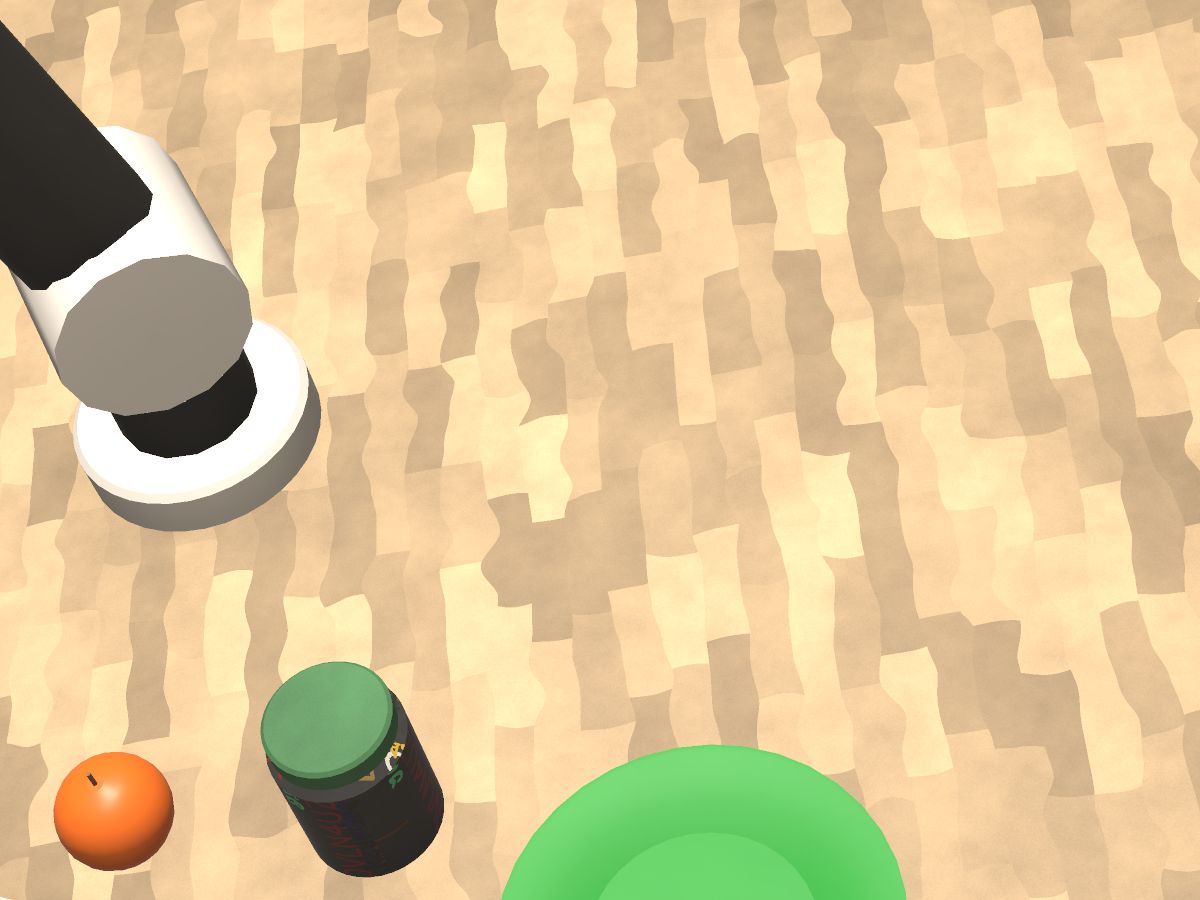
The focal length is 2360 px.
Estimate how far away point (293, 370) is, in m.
1.38
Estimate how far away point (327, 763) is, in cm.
112.7
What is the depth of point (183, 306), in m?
1.25
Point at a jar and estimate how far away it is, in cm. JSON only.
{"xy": [352, 769], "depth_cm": 112.6}
